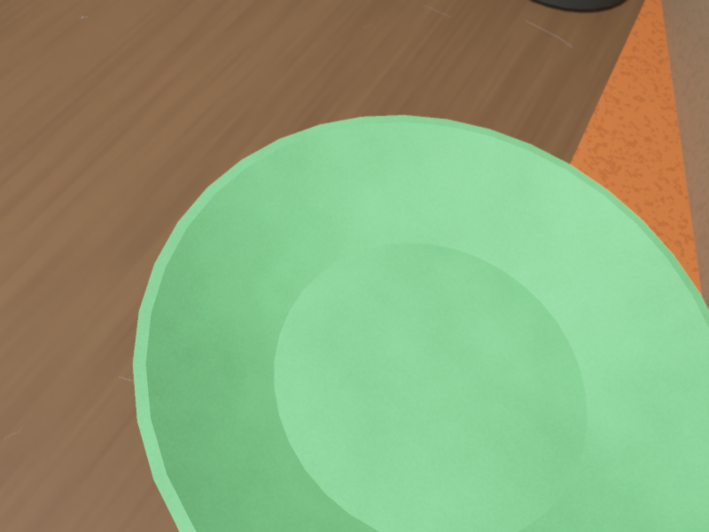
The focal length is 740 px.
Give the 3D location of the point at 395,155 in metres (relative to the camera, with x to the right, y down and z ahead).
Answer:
(0.013, -0.035, 0.236)

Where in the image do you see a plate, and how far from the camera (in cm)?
[421,345], 21.8 cm

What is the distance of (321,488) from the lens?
191mm

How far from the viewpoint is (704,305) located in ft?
0.723

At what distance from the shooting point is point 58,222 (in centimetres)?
22.3

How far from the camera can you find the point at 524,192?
0.240 m

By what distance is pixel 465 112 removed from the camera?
28.0cm

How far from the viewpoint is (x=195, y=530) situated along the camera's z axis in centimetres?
16.1

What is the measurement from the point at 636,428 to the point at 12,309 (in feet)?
0.589

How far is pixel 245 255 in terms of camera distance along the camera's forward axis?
21.2 centimetres

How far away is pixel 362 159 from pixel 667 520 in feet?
0.438

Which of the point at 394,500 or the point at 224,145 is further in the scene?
the point at 224,145

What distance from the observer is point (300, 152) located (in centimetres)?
22.5

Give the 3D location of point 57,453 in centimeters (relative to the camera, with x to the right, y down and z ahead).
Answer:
(-7.6, 4.8, 18.9)

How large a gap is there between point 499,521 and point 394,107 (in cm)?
15.1

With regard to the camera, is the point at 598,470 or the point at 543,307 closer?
the point at 598,470

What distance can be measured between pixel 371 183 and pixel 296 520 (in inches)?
4.16

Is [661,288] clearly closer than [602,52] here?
Yes
